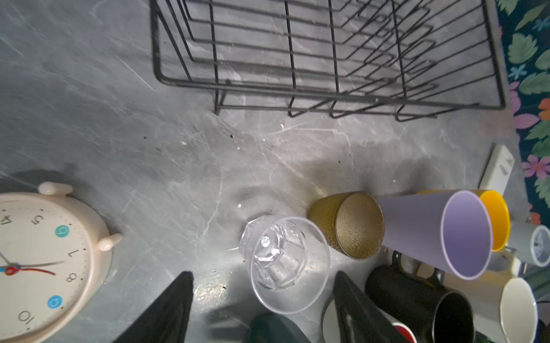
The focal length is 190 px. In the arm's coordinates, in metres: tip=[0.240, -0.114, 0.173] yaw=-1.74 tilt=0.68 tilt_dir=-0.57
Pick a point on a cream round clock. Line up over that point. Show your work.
Cream round clock: pixel (56, 241)
Going straight down, the gripper lands at: (223, 234)
Error right in the picture ≈ -0.155 m
Error up in the picture ≈ 0.006 m (measured in the arm's xy plane; from this camera angle, the point appears below the landing spot)
Picture right, in the arm's axes = (cos(yaw), sin(yaw)) = (cos(-1.74), sin(-1.74)) = (-0.168, -0.986)
Picture up, in the arm's axes = (-sin(yaw), cos(yaw)) = (0.986, -0.168)
Move = error right · picture right + error up · picture up = -0.155 · (-0.168, -0.986) + 0.006 · (0.986, -0.168) = (0.032, 0.152) m
Goal = tip + move = (0.240, -0.114) + (0.032, 0.152) = (0.272, 0.038) m
Length of the move = √(0.032² + 0.152²) = 0.155 m
Lined up already (within 0.02 m)? 0.155 ≥ 0.02, so no
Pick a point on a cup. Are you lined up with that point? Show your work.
Cup: pixel (438, 225)
Going straight down, the gripper lands at: (223, 234)
Error right in the picture ≈ 0.197 m
Error up in the picture ≈ 0.016 m
Picture right, in the arm's axes = (cos(yaw), sin(yaw)) = (cos(-1.74), sin(-1.74)) = (-0.168, -0.986)
Picture up, in the arm's axes = (-sin(yaw), cos(yaw)) = (0.986, -0.168)
Move = error right · picture right + error up · picture up = 0.197 · (-0.168, -0.986) + 0.016 · (0.986, -0.168) = (-0.017, -0.197) m
Goal = tip + move = (0.240, -0.114) + (-0.017, -0.197) = (0.223, -0.311) m
Length of the move = √((-0.017)² + (-0.197)²) = 0.198 m
Lined up (within 0.02 m)? 0.198 ≥ 0.02, so no
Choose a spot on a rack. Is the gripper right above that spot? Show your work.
Rack: pixel (348, 62)
Going straight down, the gripper lands at: (223, 234)
Error right in the picture ≈ 0.205 m
Error up in the picture ≈ 0.266 m
Picture right, in the arm's axes = (cos(yaw), sin(yaw)) = (cos(-1.74), sin(-1.74)) = (-0.168, -0.986)
Picture up, in the arm's axes = (-sin(yaw), cos(yaw)) = (0.986, -0.168)
Move = error right · picture right + error up · picture up = 0.205 · (-0.168, -0.986) + 0.266 · (0.986, -0.168) = (0.228, -0.247) m
Goal = tip + move = (0.240, -0.114) + (0.228, -0.247) = (0.468, -0.361) m
Length of the move = √(0.228² + (-0.247)²) = 0.336 m
Lined up (within 0.02 m)? 0.336 ≥ 0.02, so no
